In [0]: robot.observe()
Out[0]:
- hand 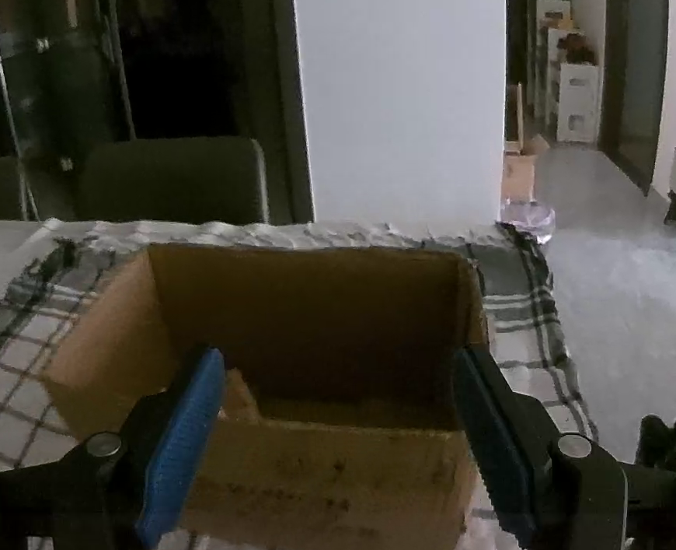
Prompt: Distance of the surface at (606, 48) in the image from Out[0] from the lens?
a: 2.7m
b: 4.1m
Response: a

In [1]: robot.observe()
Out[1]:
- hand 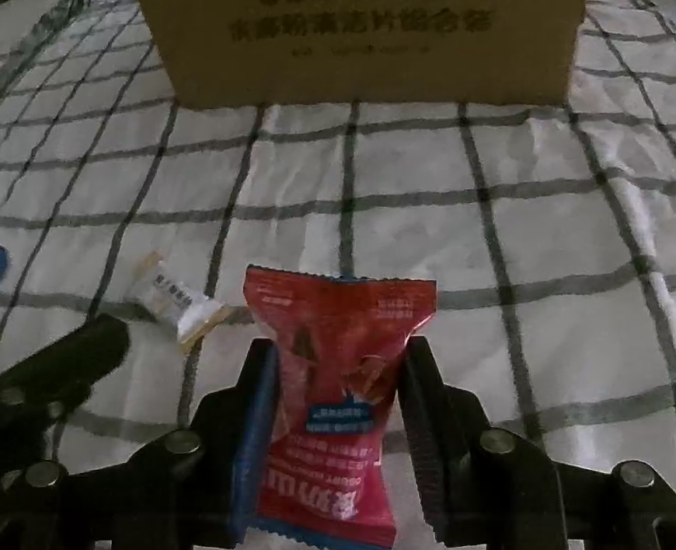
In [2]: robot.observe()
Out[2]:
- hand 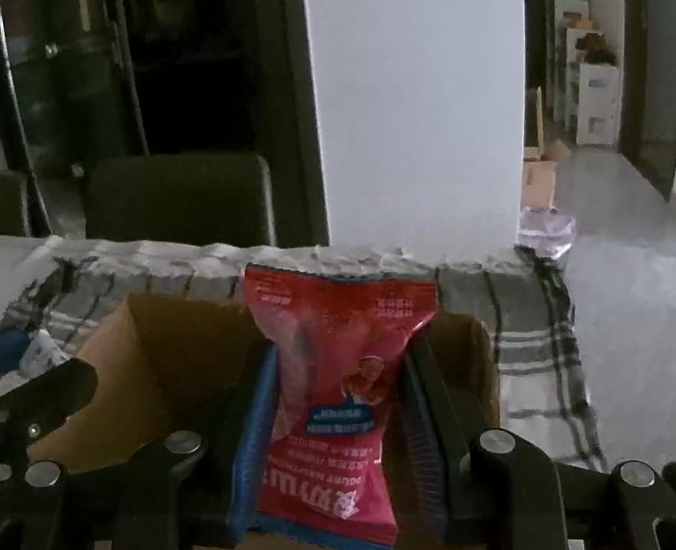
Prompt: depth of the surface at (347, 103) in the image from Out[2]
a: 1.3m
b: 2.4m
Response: a

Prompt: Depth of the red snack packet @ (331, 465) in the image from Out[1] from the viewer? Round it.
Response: 0.1m.

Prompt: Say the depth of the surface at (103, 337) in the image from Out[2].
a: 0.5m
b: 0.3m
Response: b

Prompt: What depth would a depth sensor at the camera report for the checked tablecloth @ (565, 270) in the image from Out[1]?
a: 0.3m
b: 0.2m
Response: b

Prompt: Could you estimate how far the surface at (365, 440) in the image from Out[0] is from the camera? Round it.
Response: 0.2m.

